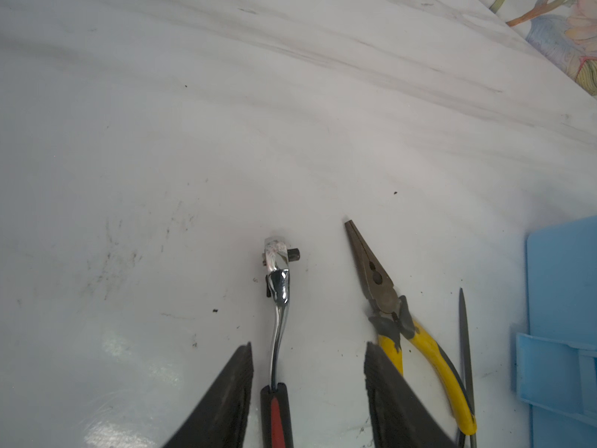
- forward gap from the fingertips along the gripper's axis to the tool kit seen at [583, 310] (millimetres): 77
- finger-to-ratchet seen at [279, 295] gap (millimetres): 61
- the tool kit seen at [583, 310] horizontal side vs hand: right
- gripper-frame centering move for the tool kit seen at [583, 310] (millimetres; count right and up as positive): (209, -56)
